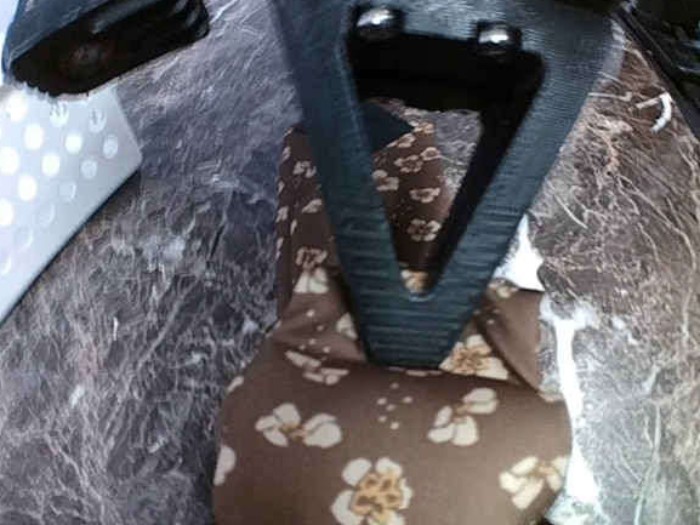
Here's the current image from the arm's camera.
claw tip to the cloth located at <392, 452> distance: 37 millimetres
